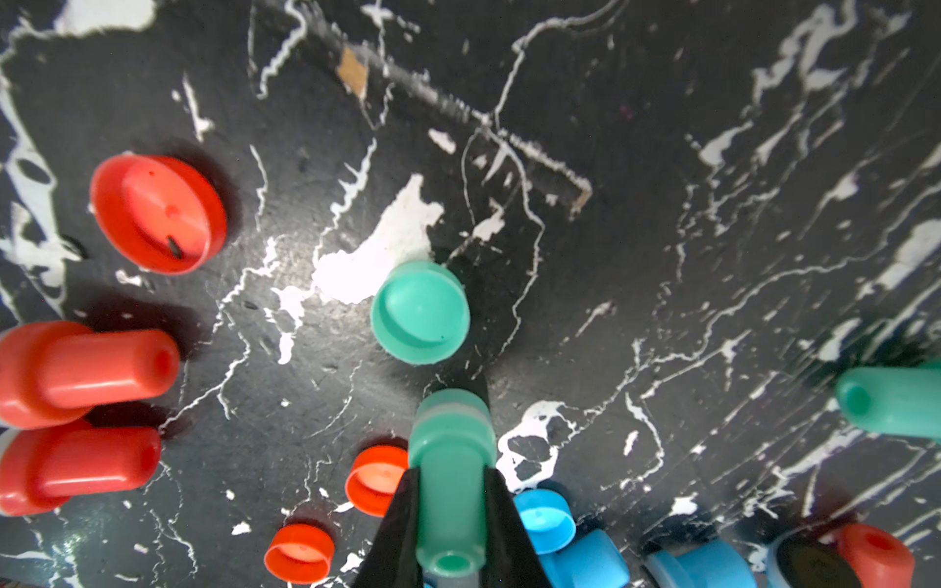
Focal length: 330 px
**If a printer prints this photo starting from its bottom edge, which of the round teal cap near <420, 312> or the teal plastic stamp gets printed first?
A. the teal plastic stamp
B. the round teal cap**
A

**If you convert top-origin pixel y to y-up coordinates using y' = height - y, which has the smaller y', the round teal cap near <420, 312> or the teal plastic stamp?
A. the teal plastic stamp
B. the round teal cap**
A

